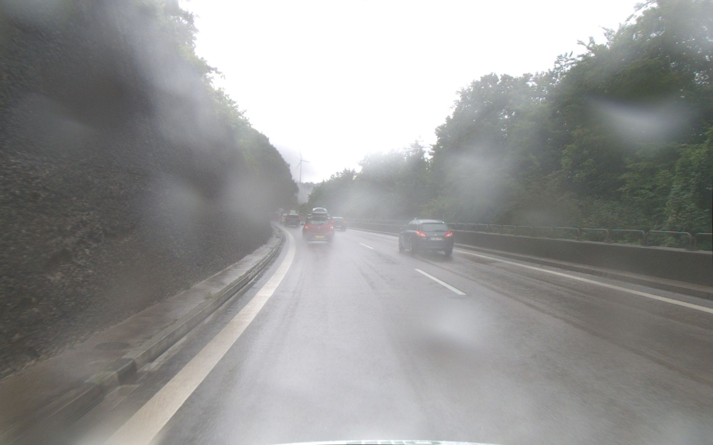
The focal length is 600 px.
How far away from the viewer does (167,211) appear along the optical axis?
36.2 ft

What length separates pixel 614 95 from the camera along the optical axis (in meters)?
40.8

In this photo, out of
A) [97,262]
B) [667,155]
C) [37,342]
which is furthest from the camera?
[667,155]

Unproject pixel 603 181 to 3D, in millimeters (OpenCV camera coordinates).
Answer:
(17906, -2644, 44542)

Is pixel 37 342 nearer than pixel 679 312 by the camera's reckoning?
Yes

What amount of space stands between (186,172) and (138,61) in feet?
9.30

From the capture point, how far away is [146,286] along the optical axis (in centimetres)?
897

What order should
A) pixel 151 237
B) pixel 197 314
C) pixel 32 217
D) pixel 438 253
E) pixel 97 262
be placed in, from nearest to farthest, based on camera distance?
1. pixel 32 217
2. pixel 97 262
3. pixel 197 314
4. pixel 151 237
5. pixel 438 253

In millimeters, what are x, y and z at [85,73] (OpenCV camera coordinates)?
(-4078, -2044, 8827)

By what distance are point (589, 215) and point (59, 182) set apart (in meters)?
36.1

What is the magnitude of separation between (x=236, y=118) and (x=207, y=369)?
2050 centimetres

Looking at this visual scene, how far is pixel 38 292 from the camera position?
5.86 metres

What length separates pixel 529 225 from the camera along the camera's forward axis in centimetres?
4040

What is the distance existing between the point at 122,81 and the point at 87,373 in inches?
260

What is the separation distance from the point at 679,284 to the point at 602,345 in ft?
23.4

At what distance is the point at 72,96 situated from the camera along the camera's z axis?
8.00m

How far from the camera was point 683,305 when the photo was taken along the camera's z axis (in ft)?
35.7

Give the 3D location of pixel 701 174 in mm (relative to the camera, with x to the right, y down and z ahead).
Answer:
(14221, -1783, 25131)

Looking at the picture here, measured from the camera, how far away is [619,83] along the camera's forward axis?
37.9 metres

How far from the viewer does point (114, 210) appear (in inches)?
330

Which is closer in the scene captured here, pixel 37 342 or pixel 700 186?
pixel 37 342

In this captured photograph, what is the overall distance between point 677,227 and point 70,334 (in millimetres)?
24864

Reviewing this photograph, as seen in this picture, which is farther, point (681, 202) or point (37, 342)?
point (681, 202)
